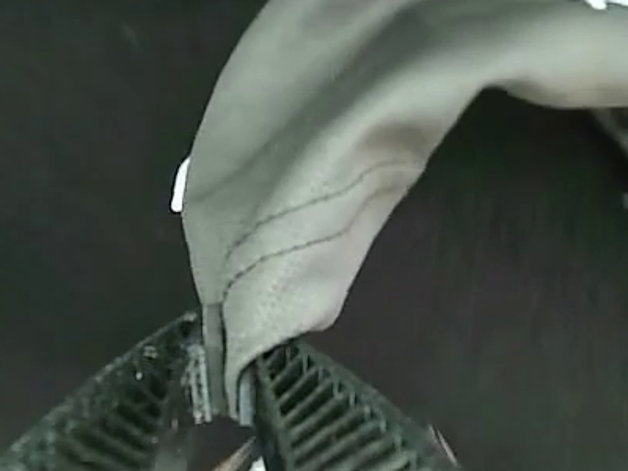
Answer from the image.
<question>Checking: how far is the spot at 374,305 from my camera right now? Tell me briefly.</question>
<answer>Approximately 260 mm.</answer>
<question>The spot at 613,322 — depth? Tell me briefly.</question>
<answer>Around 260 mm.</answer>
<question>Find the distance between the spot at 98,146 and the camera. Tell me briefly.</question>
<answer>Close to 244 mm.</answer>
